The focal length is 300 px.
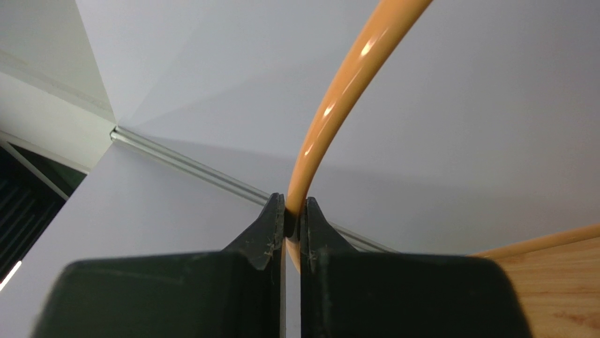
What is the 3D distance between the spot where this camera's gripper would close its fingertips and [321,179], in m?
0.533

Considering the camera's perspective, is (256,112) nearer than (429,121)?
No

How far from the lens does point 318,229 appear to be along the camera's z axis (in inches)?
3.91

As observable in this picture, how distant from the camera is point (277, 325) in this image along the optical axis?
6.7 cm

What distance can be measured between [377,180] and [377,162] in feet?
0.211

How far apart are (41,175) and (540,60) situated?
8.932 feet

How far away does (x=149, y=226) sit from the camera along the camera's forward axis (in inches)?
29.20

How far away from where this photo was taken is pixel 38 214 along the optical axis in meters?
2.458

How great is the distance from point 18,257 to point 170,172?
8.563ft

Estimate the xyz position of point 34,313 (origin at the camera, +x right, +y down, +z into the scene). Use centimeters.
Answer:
(-53.1, 29.6, 60.9)

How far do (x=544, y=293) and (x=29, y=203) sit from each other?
10.126 feet

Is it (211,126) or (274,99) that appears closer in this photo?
(274,99)

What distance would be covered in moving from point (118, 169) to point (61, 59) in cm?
61.7

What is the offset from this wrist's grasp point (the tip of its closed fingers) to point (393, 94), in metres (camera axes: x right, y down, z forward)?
(0.135, -0.119, 0.266)

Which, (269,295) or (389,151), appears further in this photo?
(389,151)

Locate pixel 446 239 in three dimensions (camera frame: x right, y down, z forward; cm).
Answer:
(36.4, 17.3, 72.4)

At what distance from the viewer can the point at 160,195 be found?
778 mm

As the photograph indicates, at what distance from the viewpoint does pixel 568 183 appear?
444 millimetres

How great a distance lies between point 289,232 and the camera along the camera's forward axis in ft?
0.323

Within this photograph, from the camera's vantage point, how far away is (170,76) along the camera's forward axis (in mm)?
546

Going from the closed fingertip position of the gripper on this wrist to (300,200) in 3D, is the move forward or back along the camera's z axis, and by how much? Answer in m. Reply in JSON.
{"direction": "back", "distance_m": 0.038}

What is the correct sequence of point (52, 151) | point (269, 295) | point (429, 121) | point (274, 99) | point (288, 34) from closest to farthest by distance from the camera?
point (269, 295)
point (288, 34)
point (429, 121)
point (274, 99)
point (52, 151)

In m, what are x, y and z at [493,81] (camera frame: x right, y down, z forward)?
(0.232, -0.101, 0.351)

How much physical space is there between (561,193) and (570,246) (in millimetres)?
153

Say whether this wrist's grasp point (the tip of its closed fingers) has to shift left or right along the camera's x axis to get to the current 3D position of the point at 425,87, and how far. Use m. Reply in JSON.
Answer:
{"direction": "right", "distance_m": 0.169}

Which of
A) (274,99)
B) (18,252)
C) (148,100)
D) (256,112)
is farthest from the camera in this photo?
(18,252)

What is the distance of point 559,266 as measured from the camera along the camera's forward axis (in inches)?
21.42
